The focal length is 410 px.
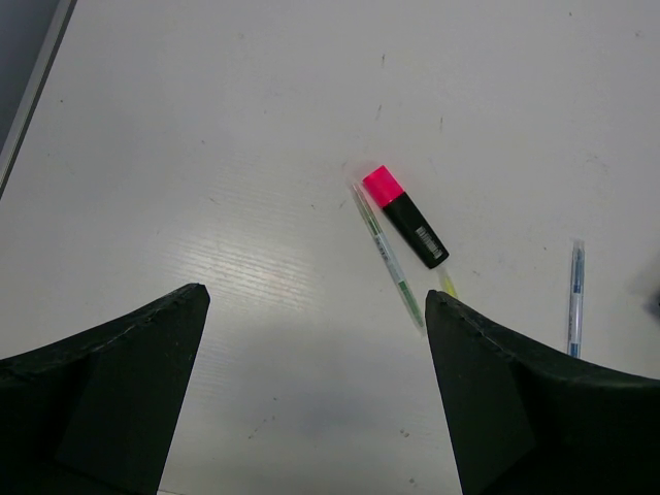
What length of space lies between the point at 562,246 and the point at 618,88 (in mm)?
194

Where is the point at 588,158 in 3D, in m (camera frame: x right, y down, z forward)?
(0.268, -0.096, 0.416)

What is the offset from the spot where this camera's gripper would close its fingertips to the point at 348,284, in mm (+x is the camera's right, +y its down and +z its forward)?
(22, 13, 217)

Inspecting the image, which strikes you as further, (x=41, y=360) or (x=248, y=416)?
(x=248, y=416)

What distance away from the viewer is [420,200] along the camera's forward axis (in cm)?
38.6

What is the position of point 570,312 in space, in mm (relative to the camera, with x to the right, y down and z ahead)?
(233, 60, 388)

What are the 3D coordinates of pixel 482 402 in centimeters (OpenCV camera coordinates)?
(3.5, 3.5, 9.3)

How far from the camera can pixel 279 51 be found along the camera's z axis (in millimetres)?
393

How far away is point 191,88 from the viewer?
14.84 inches

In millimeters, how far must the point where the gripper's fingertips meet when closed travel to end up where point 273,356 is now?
218

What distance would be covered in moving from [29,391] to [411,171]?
0.363 m

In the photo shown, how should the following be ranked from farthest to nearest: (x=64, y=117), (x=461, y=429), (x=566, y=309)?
(x=566, y=309), (x=64, y=117), (x=461, y=429)

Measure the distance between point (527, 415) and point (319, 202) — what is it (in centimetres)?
31.5

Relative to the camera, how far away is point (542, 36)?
0.432 metres

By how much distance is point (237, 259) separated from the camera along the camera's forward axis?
1.175 feet

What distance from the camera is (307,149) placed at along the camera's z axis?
1.250 ft

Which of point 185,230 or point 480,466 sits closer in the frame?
point 480,466

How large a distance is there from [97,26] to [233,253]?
25.2 cm

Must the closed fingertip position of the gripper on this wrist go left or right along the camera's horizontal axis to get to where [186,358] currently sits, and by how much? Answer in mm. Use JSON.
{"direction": "left", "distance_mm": 41}

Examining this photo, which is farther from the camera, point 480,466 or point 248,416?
point 248,416

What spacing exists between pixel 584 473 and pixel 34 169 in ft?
1.402

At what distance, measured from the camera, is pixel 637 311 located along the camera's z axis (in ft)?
1.302

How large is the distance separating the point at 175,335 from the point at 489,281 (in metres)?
0.327

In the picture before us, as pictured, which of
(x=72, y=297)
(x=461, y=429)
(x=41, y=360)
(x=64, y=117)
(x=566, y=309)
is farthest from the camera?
(x=566, y=309)

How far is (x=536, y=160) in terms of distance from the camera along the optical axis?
0.408 metres

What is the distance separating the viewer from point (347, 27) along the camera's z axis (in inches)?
15.97

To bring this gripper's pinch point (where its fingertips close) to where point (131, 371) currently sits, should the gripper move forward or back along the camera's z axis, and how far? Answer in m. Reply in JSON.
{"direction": "back", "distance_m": 0.054}
